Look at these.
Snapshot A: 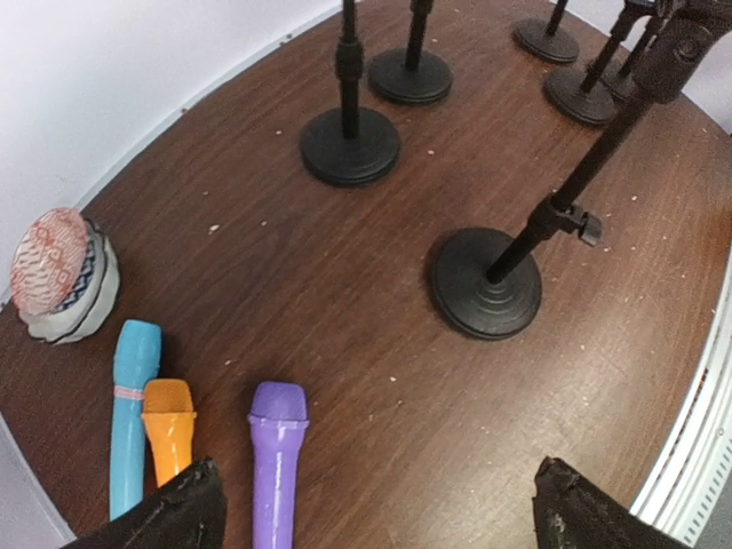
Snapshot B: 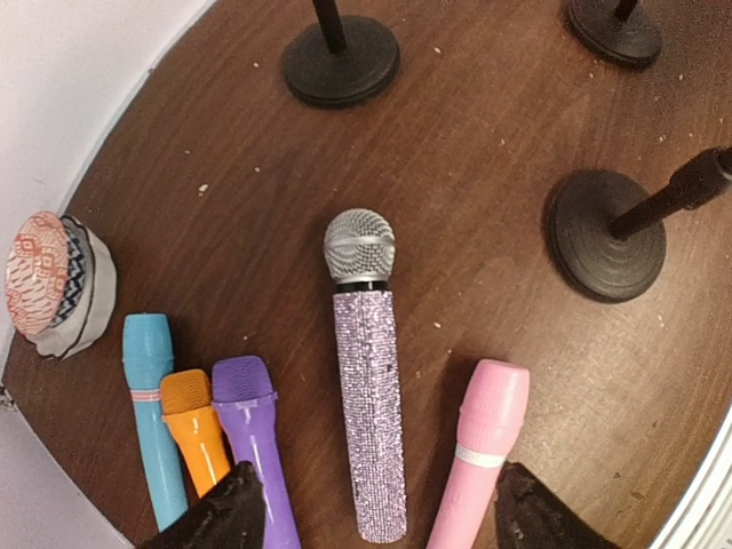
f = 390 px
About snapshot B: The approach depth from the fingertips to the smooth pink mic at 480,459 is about 0.102 meters.
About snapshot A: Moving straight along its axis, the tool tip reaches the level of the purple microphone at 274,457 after 0.131 meters.
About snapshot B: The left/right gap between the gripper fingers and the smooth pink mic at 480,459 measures 0.067 meters right.
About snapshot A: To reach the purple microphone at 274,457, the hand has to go left.
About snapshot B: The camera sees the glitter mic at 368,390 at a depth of 0.242 meters.
